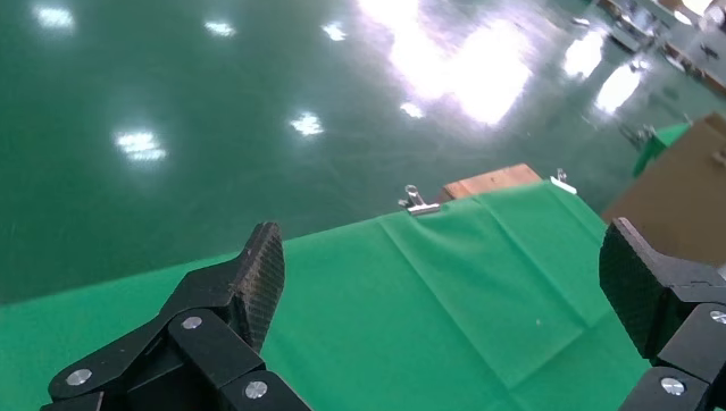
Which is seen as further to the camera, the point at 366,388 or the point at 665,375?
the point at 366,388

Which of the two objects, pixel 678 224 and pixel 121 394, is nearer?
pixel 121 394

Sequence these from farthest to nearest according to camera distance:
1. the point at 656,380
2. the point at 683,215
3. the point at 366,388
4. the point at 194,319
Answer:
the point at 683,215
the point at 366,388
the point at 194,319
the point at 656,380

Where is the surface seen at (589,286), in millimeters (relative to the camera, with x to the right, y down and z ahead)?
(432, 156, 905)

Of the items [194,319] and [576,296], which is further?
[576,296]

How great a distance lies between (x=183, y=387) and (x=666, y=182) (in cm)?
200.5

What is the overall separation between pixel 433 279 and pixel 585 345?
0.964 ft

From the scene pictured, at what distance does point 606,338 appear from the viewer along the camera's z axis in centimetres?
82.9

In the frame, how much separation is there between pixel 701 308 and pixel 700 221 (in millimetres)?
1953

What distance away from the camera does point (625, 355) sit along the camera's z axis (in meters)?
0.82

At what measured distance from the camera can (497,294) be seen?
0.79 m

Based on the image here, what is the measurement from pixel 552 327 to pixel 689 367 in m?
0.77

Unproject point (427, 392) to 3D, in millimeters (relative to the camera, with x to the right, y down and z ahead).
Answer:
(82, 236, 614)

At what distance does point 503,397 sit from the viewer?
0.66m

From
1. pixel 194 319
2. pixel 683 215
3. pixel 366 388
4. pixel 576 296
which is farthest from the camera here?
pixel 683 215

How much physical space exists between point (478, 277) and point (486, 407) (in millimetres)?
222

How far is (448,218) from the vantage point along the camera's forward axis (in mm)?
875

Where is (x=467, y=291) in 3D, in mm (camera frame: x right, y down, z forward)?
(166, 136, 768)

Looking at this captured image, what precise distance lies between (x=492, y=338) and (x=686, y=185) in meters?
1.41

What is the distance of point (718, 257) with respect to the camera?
1663 mm

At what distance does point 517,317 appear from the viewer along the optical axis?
771mm

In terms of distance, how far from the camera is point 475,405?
0.63m

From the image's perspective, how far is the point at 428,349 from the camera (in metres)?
0.66
